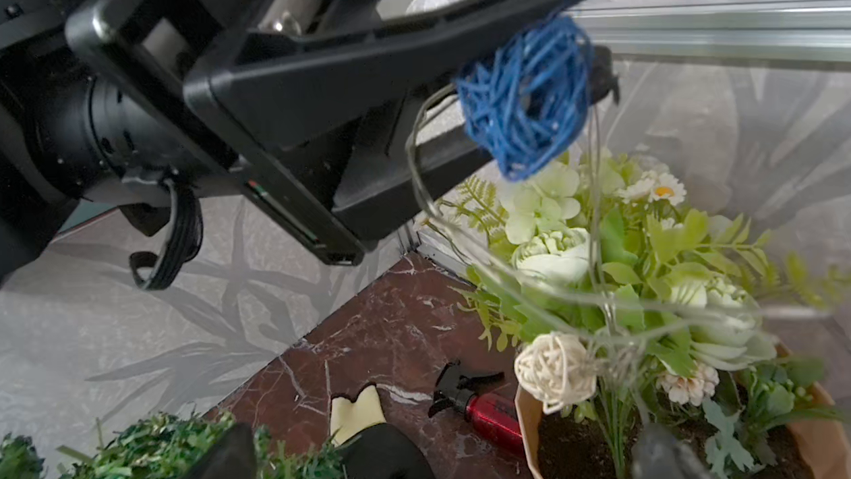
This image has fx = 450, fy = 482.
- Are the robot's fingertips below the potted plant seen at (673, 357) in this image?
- Yes.
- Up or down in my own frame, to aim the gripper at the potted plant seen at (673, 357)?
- Down.
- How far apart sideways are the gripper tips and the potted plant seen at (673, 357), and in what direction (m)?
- 0.129m to the right.
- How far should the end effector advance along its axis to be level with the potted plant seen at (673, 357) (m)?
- 0.126m.
